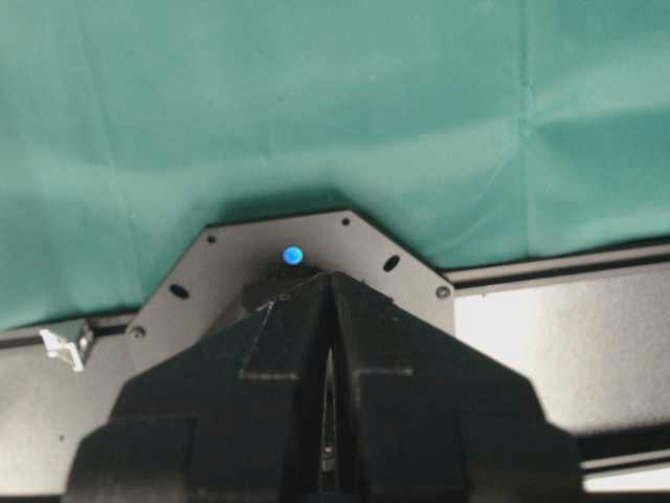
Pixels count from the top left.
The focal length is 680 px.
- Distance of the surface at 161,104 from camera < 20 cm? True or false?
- false
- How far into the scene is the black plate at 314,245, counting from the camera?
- 26.5 cm
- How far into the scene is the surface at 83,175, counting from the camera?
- 25.3 cm
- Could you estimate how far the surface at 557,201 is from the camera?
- 27.1 cm
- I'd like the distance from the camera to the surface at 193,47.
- 23.3 cm
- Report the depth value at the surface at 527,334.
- 31.0 cm
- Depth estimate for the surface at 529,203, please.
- 27.1 cm
